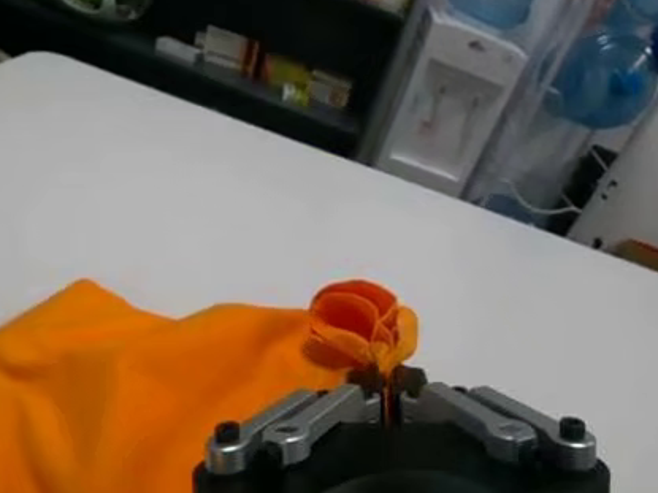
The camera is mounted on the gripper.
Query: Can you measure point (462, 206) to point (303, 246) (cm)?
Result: A straight line from point (462, 206) to point (303, 246) would be 26.8cm long.
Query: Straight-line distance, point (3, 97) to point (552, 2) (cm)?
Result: The segment joining point (3, 97) and point (552, 2) has a length of 169.6cm.
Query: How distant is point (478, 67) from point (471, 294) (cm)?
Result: The distance separating point (471, 294) and point (478, 67) is roughly 116.5cm.
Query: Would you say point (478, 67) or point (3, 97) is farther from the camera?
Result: Comparing how far point (478, 67) and point (3, 97) are from the camera, the farther is point (478, 67).
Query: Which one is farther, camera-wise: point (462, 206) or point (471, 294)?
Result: Of the pair point (462, 206) and point (471, 294), the one farther out is point (462, 206).
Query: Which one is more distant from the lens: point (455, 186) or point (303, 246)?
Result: Between point (455, 186) and point (303, 246), the one lying at greater depth is point (455, 186).
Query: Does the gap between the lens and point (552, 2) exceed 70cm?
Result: yes
